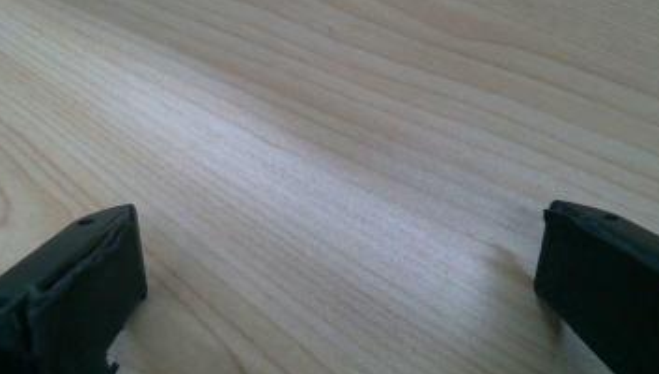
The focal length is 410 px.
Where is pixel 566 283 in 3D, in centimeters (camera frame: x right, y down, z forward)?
(4.5, 1.8, 8.0)

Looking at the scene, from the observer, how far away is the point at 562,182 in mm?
114

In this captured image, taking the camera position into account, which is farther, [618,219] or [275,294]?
[275,294]

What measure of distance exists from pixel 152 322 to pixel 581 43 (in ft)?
0.504

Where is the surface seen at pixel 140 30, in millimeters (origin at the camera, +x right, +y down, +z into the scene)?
(-63, -52, 131)

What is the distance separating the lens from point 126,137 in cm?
11.3

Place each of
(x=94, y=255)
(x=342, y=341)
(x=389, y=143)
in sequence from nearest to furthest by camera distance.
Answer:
1. (x=94, y=255)
2. (x=342, y=341)
3. (x=389, y=143)

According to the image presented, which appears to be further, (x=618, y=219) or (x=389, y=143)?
(x=389, y=143)

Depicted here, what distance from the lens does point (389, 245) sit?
10.3cm

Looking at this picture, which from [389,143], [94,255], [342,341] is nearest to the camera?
[94,255]

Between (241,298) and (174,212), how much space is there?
0.095 ft

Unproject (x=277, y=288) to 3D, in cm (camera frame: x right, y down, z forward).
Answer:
(-1.3, 2.4, 9.7)

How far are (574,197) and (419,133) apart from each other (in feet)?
0.145

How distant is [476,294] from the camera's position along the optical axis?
0.325 feet

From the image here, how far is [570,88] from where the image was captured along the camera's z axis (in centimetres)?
12.9

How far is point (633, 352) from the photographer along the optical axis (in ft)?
0.219

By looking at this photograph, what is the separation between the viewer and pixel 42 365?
0.166 ft

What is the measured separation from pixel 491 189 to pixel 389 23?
2.60 inches

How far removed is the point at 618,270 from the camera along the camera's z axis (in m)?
0.068

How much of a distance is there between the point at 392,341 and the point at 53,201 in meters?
0.093

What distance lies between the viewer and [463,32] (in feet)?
0.450

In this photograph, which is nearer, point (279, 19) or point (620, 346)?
point (620, 346)

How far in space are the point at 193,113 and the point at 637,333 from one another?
0.366ft
